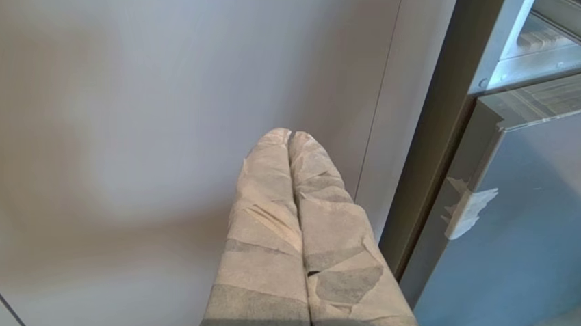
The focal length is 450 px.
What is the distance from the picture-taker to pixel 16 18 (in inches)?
11.58

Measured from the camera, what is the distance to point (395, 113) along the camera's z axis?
0.549m

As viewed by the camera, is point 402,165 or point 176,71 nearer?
point 176,71

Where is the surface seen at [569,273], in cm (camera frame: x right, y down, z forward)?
(57.4, 23.0, 96.9)

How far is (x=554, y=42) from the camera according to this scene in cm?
53.4

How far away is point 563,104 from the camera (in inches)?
20.84

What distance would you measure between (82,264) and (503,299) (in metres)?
0.801

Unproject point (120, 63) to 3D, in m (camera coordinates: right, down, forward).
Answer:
(-0.137, -0.080, 0.347)

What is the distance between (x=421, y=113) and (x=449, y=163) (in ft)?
0.255

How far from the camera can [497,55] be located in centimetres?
51.2

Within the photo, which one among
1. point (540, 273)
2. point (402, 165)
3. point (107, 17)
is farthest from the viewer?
point (540, 273)

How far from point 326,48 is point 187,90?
0.448 feet

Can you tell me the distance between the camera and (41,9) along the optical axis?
0.297m

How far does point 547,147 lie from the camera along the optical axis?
0.550 m

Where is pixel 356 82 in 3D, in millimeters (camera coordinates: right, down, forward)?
(68, -84, 477)

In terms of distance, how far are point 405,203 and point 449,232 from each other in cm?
9.4

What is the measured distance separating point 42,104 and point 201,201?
0.656 ft

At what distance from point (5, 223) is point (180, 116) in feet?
0.662

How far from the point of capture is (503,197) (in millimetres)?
599

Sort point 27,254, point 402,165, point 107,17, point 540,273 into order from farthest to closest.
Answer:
point 540,273
point 402,165
point 27,254
point 107,17

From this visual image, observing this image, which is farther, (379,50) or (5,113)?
(379,50)

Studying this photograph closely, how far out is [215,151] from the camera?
1.468 feet

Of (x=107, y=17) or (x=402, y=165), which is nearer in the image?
(x=107, y=17)
